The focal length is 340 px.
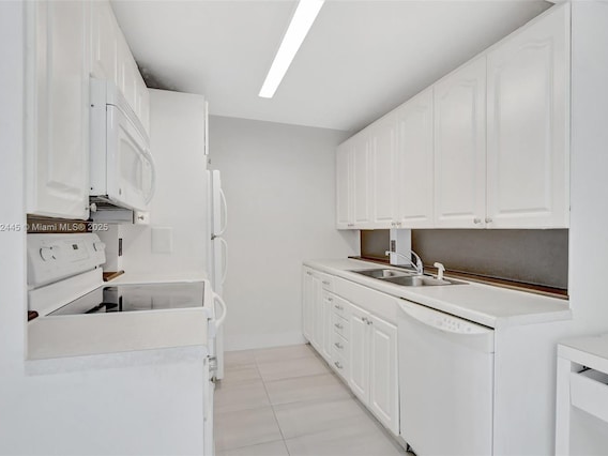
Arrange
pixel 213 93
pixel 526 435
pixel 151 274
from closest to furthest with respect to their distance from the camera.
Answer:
1. pixel 526 435
2. pixel 151 274
3. pixel 213 93

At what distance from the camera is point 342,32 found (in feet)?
6.42

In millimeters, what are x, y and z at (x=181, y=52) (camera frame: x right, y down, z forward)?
(-808, -1156, 2238)

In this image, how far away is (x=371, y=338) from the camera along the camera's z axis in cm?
219

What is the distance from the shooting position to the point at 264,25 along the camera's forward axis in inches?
75.4

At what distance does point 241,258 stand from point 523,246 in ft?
8.56

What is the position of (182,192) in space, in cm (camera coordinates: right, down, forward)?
(-94, -28, 264)

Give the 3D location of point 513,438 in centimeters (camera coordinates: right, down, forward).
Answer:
(84, 84, 131)

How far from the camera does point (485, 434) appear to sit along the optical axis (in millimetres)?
1322

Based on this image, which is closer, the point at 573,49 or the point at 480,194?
the point at 573,49

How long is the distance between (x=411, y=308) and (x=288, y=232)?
223cm

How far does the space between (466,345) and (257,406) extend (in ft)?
5.53

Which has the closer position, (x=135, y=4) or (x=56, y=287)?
(x=56, y=287)

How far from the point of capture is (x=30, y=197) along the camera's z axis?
88cm

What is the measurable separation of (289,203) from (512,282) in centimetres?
237

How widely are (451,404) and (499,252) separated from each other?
114 cm

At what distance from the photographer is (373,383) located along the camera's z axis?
7.11 feet

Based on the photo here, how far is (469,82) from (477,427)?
1764mm

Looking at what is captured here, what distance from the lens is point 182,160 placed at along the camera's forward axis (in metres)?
2.64

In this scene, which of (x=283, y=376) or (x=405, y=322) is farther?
(x=283, y=376)

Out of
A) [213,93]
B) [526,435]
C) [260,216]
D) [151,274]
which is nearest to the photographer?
[526,435]

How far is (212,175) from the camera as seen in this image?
2.84 meters

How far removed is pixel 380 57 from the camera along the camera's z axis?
2.24 meters
